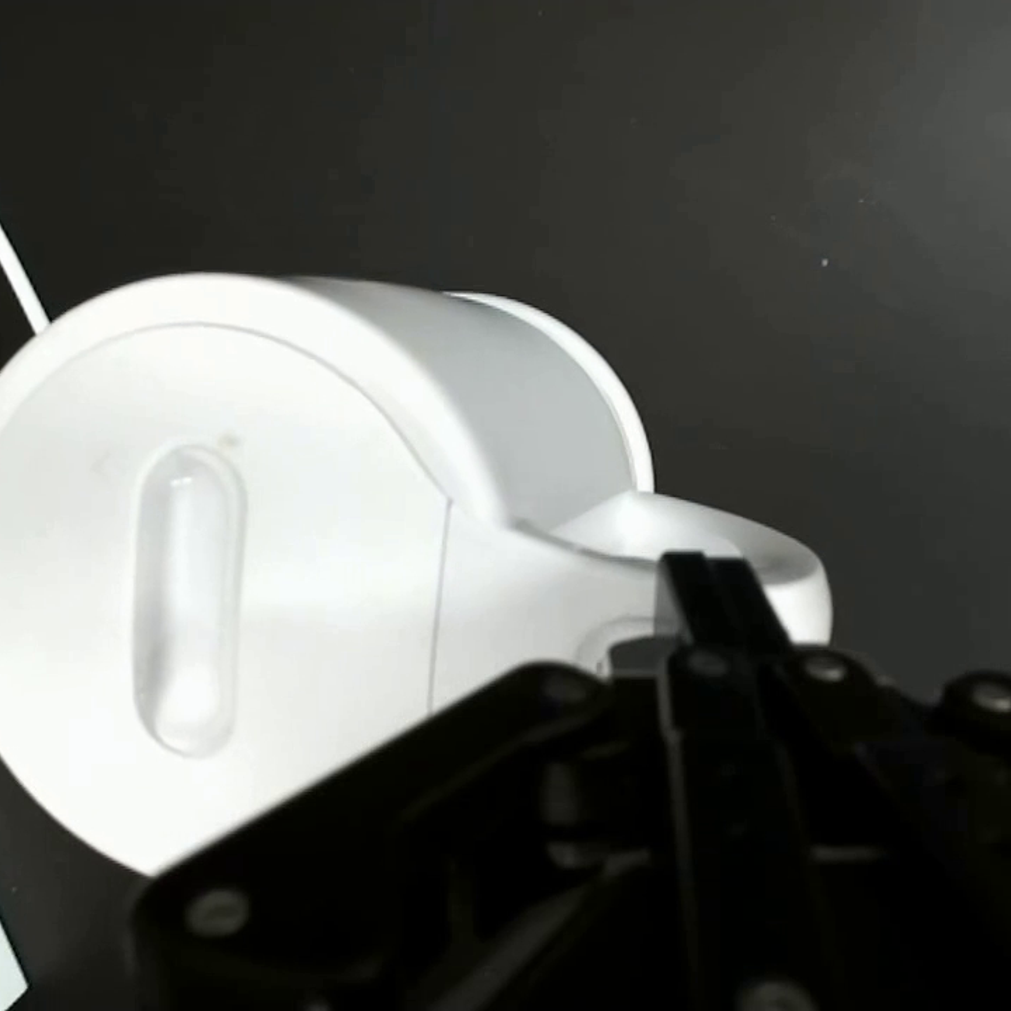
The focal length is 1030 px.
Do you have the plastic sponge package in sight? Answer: No
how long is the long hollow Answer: It's about 60 millimetres long.
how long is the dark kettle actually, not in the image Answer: I don't see the dark kettle anywhere in the frame.
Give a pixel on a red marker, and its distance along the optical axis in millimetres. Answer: I can't answer that: there isn't a red marker in the photo.
